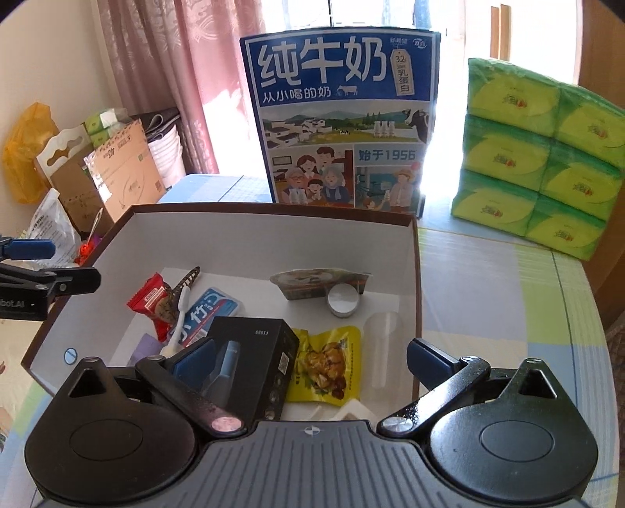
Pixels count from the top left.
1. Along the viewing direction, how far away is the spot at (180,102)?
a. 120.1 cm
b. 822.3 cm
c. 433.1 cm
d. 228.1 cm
a.
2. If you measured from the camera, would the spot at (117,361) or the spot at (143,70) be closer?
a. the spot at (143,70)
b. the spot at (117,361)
b.
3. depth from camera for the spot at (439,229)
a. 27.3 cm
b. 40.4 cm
b.
